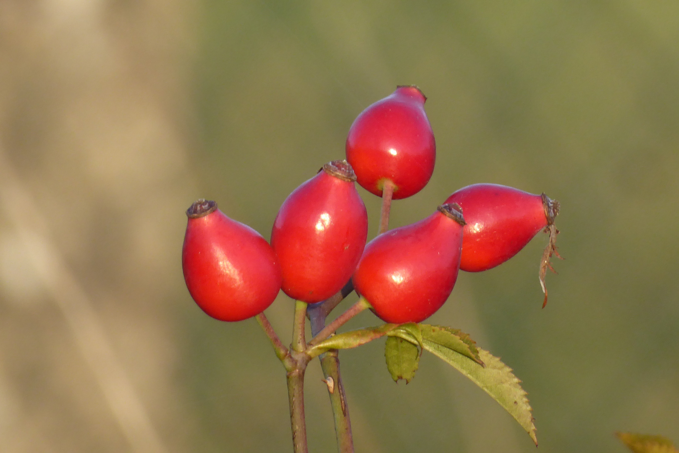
the glossy red fruit at (321, 234) aperture needed:
0.012 meters.
the glossy red fruit at (321, 234) length estimate:
0.018 meters.
distance from the glossy red fruit at (321, 234) to the reddish stem at (386, 206):
0.021 meters.
